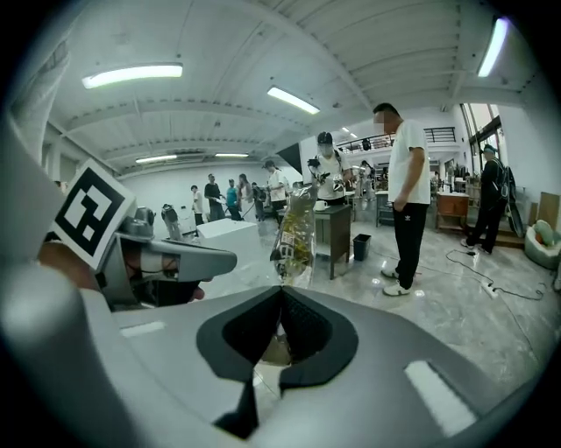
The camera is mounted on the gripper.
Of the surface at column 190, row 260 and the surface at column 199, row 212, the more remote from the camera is the surface at column 199, row 212.
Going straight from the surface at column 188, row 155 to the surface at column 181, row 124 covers 1.47 m.
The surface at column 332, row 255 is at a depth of 1.26 m.
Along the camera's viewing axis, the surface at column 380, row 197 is 2.48 m out.
